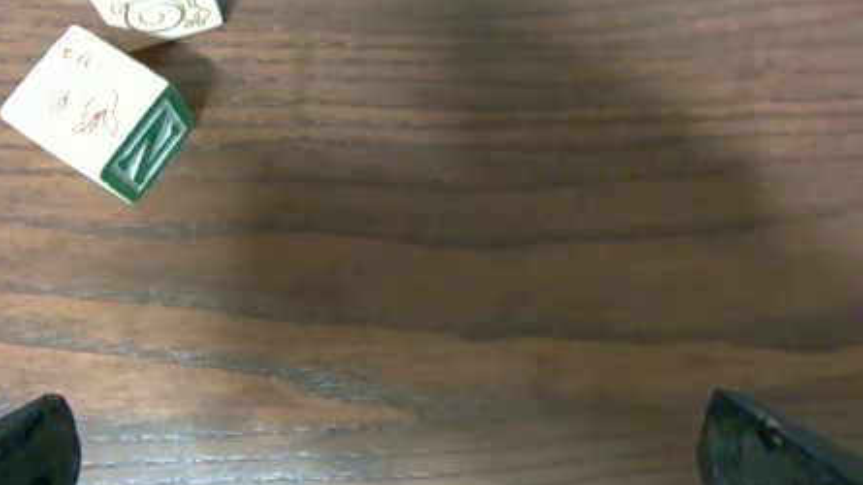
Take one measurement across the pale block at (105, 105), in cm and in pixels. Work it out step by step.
Real span: about 3.0 cm
Edge pixels: (66, 163), (135, 62)
Span in pixels = sqrt((135 - 66)^2 + (163 - 62)^2) = 122 px
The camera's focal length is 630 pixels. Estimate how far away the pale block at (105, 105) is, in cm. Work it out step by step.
Distance = focal length * real span / span in pixels = 630 * 3.0 / 122 = 15.5 cm
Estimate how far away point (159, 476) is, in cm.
16.3
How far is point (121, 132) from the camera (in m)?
0.152
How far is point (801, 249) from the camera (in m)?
0.188
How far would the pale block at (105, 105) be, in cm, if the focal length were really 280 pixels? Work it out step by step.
Distance = focal length * real span / span in pixels = 280 * 3.0 / 122 = 6.9 cm
